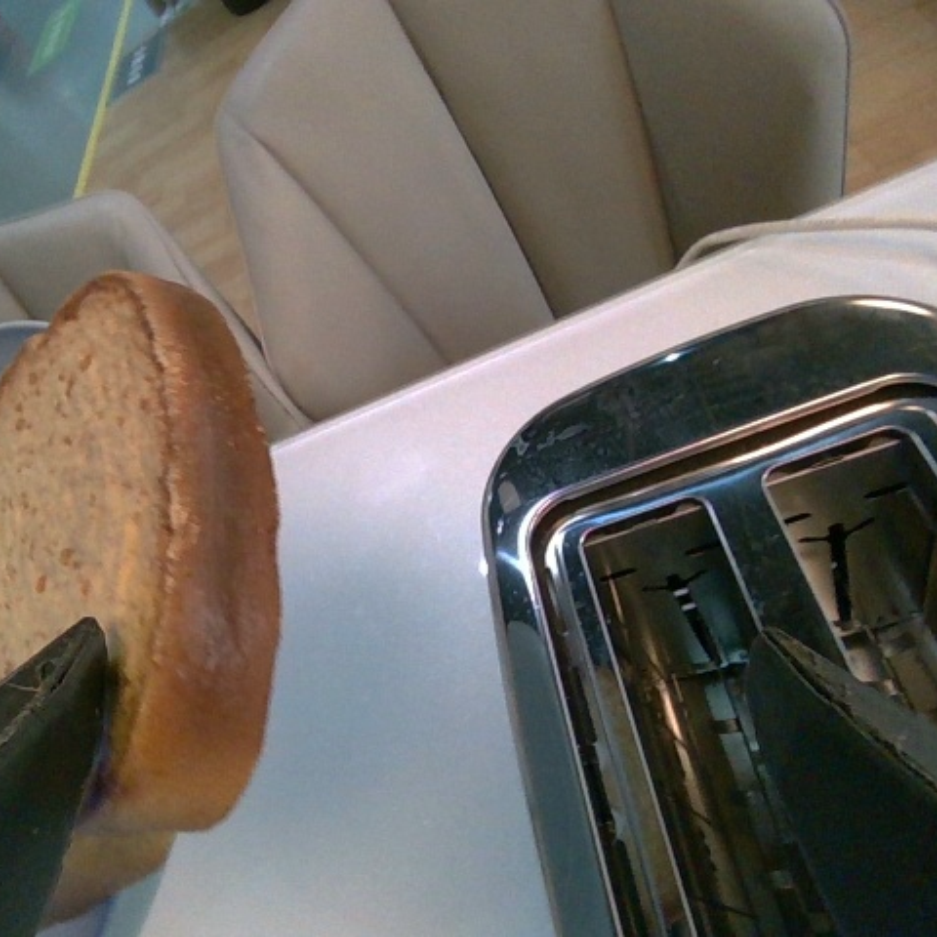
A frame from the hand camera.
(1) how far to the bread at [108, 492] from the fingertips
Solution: ~5 centimetres.
